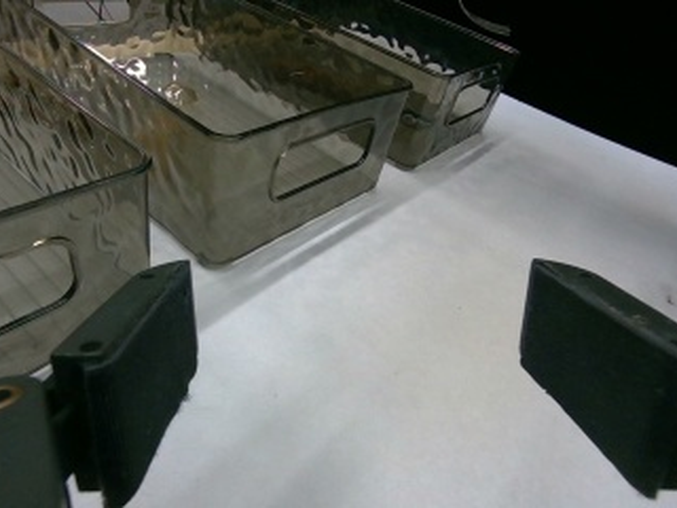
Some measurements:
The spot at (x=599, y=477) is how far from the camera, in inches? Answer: 7.7 in
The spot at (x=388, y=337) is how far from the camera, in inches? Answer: 9.0 in
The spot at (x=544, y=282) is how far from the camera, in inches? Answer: 3.7 in
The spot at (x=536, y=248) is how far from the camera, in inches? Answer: 12.6 in
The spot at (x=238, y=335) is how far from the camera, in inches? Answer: 8.2 in
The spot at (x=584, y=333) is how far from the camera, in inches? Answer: 3.3 in
